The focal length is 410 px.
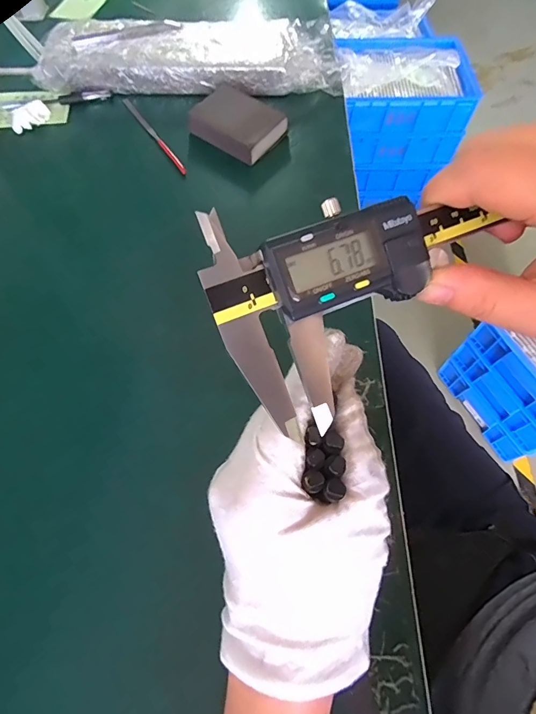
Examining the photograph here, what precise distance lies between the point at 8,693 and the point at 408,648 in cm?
39.1

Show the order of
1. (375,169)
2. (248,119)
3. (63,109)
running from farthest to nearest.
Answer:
(375,169)
(63,109)
(248,119)

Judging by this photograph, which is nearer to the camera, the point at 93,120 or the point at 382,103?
the point at 93,120

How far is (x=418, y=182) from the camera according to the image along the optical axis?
1.24m

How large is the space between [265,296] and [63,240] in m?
0.49

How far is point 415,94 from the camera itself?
3.472 feet

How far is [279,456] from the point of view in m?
0.15

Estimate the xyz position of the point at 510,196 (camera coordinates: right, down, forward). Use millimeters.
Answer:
(85, -56, 143)

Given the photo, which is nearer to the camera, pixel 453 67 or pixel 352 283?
pixel 352 283

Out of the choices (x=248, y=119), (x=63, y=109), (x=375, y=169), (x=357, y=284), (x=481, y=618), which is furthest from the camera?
(x=375, y=169)

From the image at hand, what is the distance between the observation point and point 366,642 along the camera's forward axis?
16.2cm

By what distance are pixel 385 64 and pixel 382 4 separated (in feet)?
1.48

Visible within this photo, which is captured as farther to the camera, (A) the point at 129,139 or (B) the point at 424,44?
(B) the point at 424,44

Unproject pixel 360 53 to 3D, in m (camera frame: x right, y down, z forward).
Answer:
(0.248, -0.818, 1.104)

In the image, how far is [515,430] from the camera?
0.94m

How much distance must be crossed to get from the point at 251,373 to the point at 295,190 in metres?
0.35

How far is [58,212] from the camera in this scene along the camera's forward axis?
1.731 ft

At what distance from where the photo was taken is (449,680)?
0.29 m

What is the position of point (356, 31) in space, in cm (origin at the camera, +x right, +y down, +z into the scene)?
(27.4, -100.7, 126.7)

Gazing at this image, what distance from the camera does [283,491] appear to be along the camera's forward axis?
0.14 meters

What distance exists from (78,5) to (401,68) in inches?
33.32

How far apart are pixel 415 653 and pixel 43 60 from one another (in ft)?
2.28

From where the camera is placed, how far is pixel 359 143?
1.15 m
